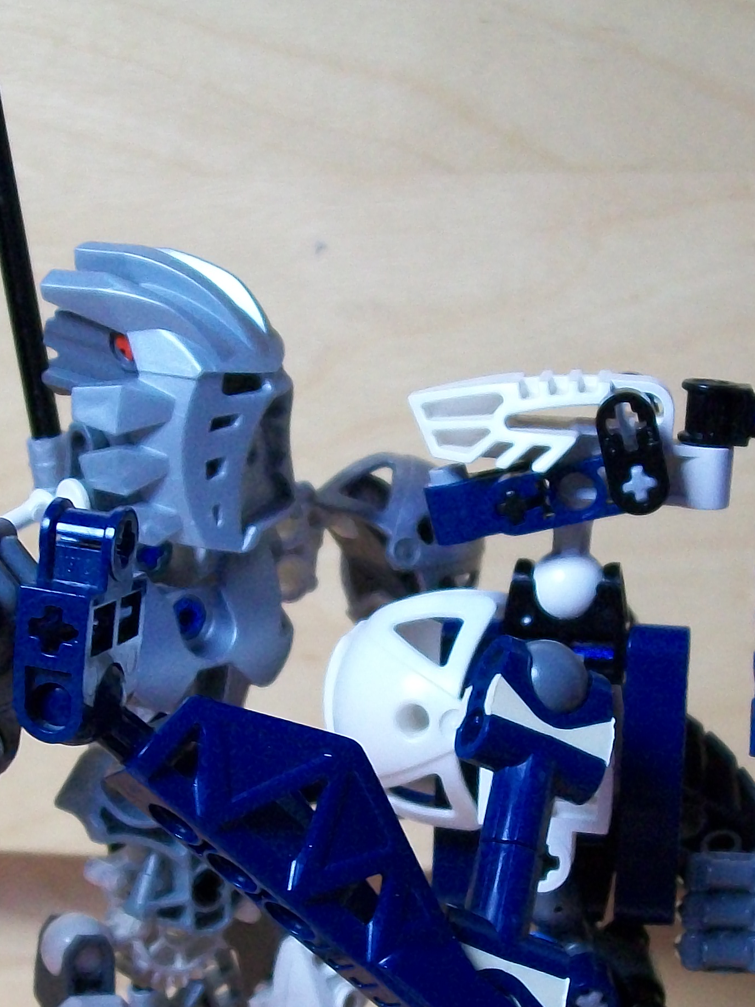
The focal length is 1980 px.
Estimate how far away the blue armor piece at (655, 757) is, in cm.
26.0
